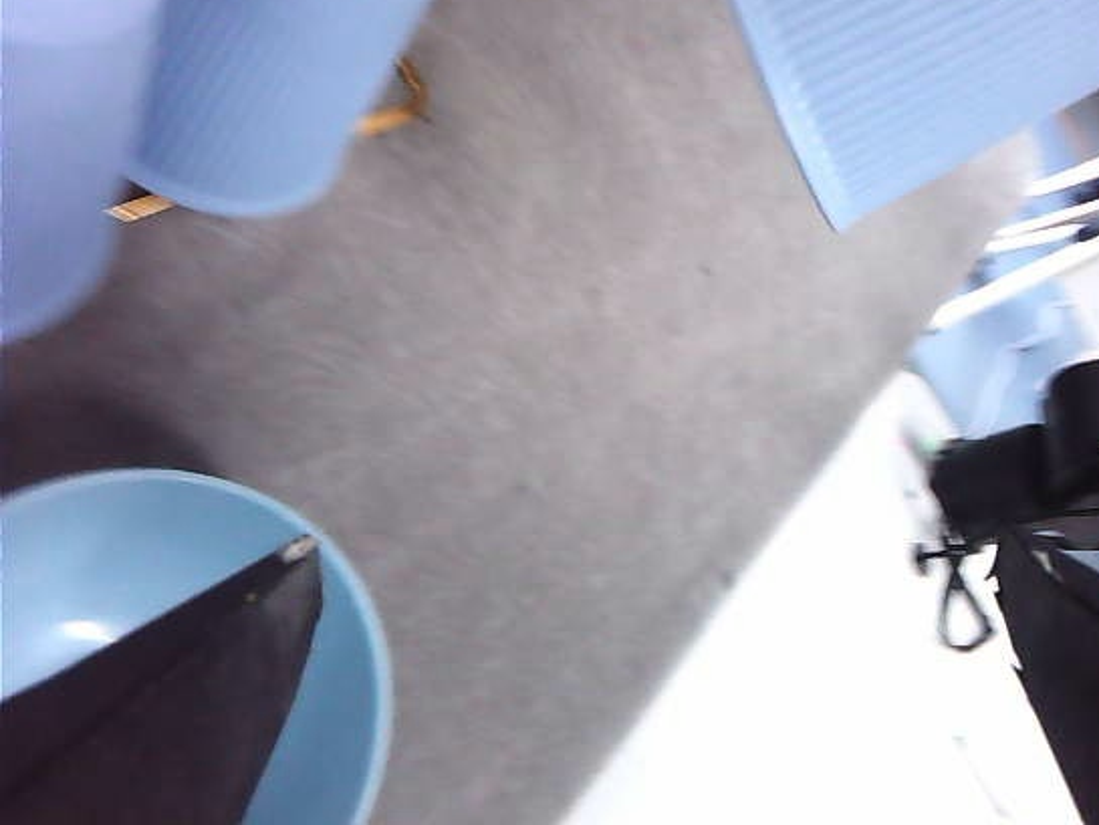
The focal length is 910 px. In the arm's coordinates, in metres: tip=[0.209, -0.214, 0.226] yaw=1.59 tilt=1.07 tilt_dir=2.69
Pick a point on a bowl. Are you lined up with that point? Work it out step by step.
Bowl: at (351, 682)
Spot straight below the gripper: (191, 745)
Error right in the picture ≈ 0.024 m
Error up in the picture ≈ 0.013 m
Picture right, in the arm's axes = (cos(yaw), sin(yaw)) = (cos(1.59), sin(1.59)) = (-0.019, 1.000)
Picture up, in the arm's axes = (-sin(yaw), cos(yaw)) = (-1.000, -0.019)
Move = error right × picture right + error up × picture up = 0.024 × (-0.019, 1.000) + 0.013 × (-1.000, -0.019) = (-0.013, 0.024) m
New position = tip + move = (0.209, -0.214) + (-0.013, 0.024) = (0.196, -0.190) m
Distance to move = √((-0.013)² + 0.024²) = 0.027 m
Lined up (within 0.02 m)? 0.027 ≥ 0.02, so no
